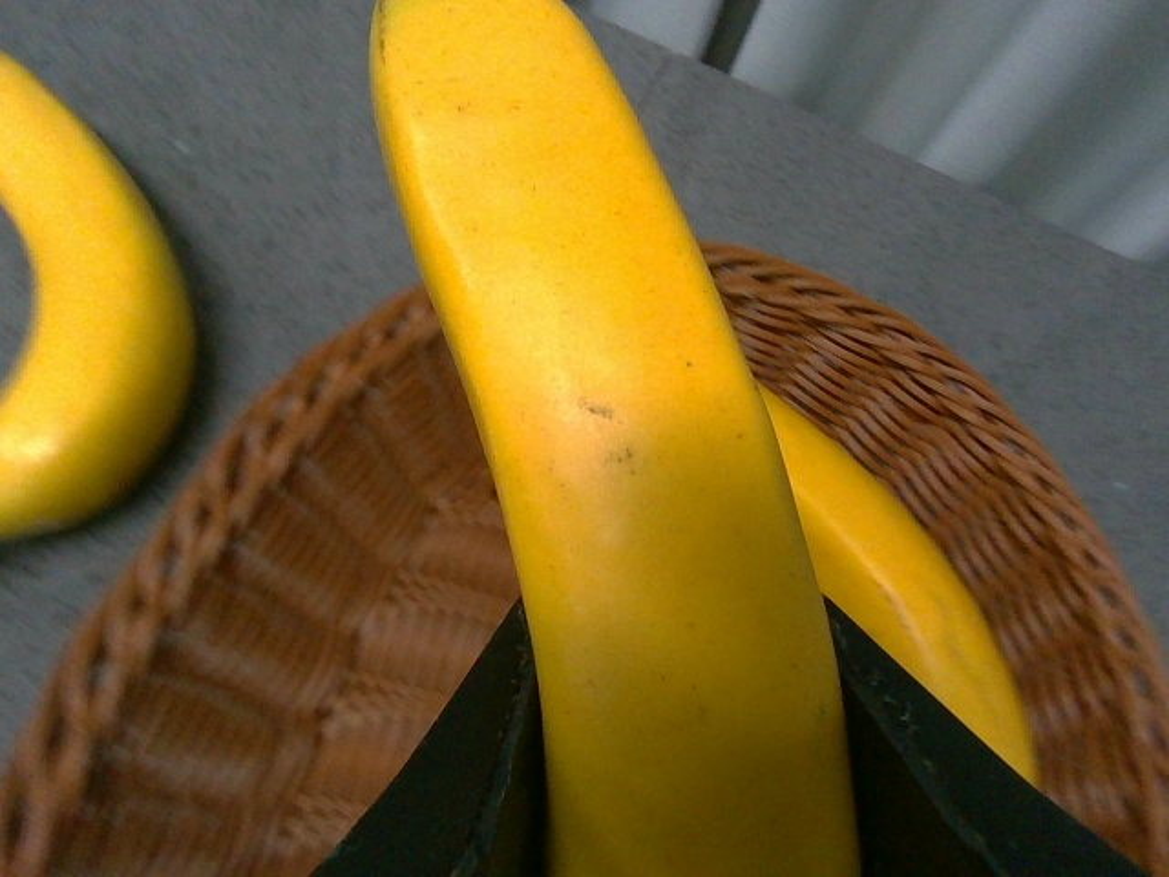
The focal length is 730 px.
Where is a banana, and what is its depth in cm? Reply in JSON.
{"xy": [621, 475], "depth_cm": 7.3}
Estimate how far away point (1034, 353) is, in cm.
34.3
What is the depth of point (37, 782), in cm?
13.5
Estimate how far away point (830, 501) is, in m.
0.216
